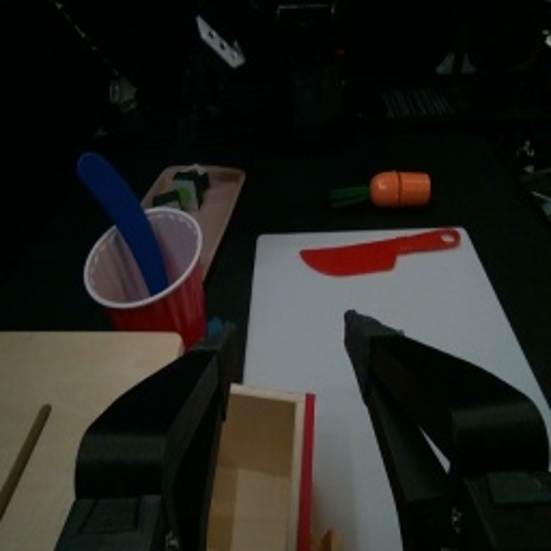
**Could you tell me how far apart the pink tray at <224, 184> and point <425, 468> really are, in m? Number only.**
0.440

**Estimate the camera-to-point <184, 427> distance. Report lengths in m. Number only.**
0.088

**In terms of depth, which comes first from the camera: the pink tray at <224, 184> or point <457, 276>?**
point <457, 276>

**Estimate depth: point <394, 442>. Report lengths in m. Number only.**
0.110

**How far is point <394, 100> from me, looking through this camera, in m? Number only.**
0.609

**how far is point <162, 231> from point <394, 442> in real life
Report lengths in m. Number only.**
0.252

